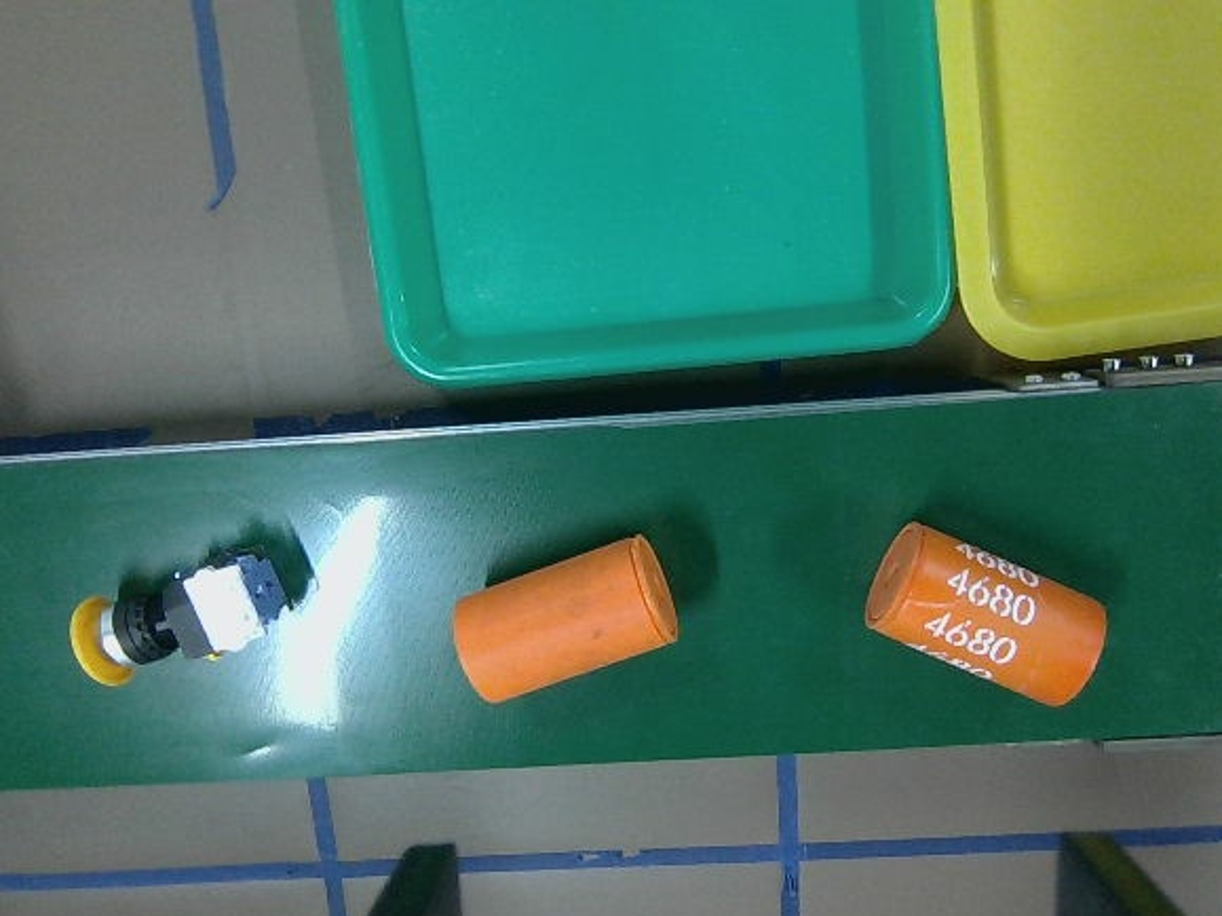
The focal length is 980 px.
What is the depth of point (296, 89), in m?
0.438
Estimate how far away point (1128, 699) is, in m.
0.416
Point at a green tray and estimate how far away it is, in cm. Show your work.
Pixel: (613, 184)
Endpoints: (366, 196), (942, 151)
Apparent size = √((942 - 366)² + (196 - 151)²) = 578 px
True size ≈ 24.7 cm
Depth = focal length · true size / apparent size = 980 · 24.7 / 578 = 41.9 cm
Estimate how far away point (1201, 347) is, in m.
0.450
